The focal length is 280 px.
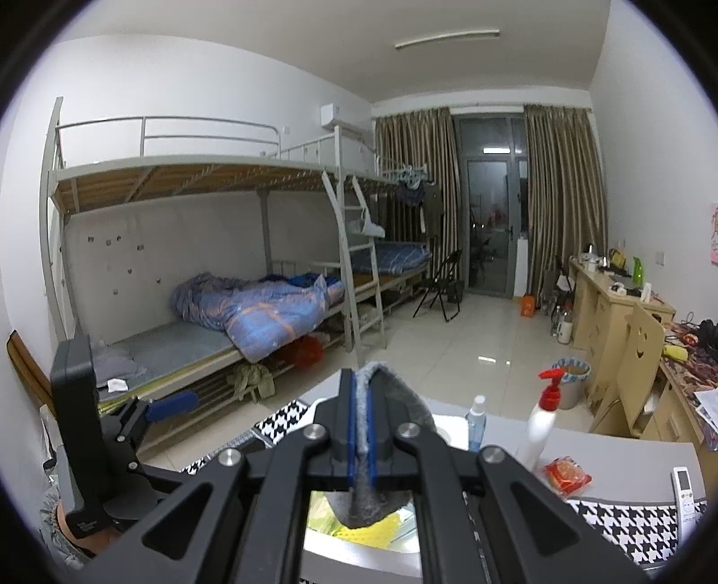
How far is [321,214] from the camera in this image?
3.189m

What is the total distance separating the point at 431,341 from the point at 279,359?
1.351 meters

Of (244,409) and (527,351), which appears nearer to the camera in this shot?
(244,409)

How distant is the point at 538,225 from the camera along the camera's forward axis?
285.7 centimetres

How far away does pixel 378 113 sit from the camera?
143.59 inches

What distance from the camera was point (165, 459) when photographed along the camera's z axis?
1036 millimetres

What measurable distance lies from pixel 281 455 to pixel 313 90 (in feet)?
12.676

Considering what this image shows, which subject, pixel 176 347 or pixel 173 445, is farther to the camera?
pixel 176 347

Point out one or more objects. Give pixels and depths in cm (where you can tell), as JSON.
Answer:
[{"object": "red snack packet", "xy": [566, 475], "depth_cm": 26.4}, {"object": "small clear spray bottle", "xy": [476, 422]}, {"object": "box", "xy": [359, 555]}, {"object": "red pump", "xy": [545, 422], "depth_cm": 25.5}, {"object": "white remote", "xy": [685, 492]}, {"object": "grey sock", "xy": [416, 408], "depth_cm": 12.4}]

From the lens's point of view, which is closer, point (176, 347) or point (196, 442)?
point (196, 442)

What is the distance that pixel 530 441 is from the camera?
0.862ft

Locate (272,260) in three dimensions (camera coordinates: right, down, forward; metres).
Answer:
(-0.874, -0.454, 2.636)

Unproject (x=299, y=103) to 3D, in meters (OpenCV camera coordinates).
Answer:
(-0.714, -2.399, 2.570)

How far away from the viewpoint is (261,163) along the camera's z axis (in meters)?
1.364

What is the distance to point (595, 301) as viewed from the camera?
1.703m

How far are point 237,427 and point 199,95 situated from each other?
8.943 feet

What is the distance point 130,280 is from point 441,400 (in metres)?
2.394

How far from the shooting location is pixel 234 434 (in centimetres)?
134.8
